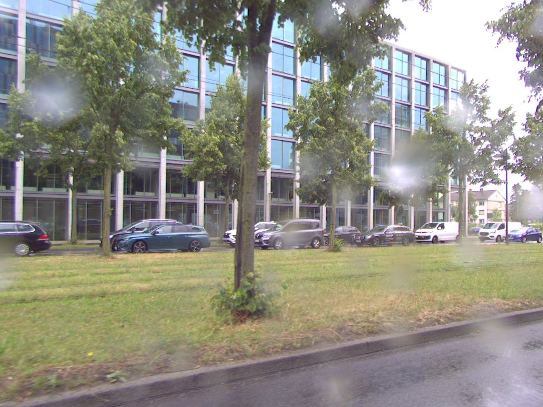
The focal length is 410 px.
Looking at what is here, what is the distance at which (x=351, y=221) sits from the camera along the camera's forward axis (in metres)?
53.1

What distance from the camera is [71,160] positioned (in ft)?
84.7

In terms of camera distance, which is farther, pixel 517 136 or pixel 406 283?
pixel 517 136

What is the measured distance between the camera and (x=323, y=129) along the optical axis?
21.9m

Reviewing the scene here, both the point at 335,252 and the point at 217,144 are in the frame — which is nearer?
the point at 335,252

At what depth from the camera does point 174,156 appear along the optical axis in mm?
40388

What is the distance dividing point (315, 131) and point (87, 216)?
26.6m

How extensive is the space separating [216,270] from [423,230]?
93.7 ft

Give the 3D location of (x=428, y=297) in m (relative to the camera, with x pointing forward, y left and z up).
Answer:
(7.02, -2.74, -1.56)

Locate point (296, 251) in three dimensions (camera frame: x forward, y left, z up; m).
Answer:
(18.35, -1.13, -2.06)

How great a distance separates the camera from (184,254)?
1641cm

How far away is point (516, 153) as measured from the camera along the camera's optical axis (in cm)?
3138

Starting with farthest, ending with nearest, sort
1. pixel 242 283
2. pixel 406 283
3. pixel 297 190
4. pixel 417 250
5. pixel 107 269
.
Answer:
pixel 297 190
pixel 417 250
pixel 107 269
pixel 406 283
pixel 242 283

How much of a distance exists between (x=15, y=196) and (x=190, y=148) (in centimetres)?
1517

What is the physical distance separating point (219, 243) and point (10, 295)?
69.2 feet

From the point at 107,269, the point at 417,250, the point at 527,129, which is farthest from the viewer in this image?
the point at 527,129

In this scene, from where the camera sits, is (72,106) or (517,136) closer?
(72,106)

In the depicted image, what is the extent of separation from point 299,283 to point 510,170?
98.1 feet

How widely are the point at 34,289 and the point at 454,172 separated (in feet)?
79.6

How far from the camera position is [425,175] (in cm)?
3838

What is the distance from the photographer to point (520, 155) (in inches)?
1193

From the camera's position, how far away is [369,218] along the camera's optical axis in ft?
171

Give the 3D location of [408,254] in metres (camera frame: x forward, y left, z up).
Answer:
(16.38, -5.53, -2.00)
